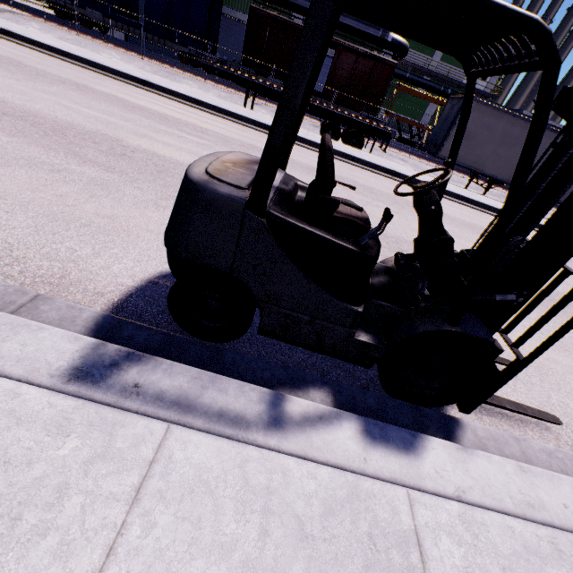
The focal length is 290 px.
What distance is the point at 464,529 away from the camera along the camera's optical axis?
1.41 metres

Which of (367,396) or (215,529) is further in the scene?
(367,396)

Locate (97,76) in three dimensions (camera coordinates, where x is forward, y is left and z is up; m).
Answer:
(9.74, 6.44, 7.14)

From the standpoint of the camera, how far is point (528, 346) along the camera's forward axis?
369cm

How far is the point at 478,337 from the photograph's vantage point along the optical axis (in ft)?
6.16

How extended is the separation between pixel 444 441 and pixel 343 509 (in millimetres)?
836

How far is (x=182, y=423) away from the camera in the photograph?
1.40m

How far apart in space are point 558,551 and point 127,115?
929 centimetres

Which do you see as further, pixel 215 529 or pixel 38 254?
pixel 38 254

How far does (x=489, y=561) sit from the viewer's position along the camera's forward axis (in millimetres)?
1329

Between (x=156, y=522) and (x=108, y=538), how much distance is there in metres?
0.15

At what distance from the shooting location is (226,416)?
1.48 meters

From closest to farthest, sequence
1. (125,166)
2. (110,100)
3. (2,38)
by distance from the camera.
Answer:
(125,166) → (110,100) → (2,38)

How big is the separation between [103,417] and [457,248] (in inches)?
273

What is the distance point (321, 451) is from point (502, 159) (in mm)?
18201

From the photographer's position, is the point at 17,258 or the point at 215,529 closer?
the point at 215,529

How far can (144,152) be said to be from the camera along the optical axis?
5.14m

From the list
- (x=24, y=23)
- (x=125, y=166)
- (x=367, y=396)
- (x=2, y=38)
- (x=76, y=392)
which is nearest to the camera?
(x=76, y=392)

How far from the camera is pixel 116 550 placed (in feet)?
3.30

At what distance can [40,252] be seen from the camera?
7.90ft

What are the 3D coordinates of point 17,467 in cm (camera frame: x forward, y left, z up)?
(110, 103, -70)

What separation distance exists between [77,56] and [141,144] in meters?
8.97

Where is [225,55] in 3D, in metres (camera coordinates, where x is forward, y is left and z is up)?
(25.84, 5.53, 20.80)
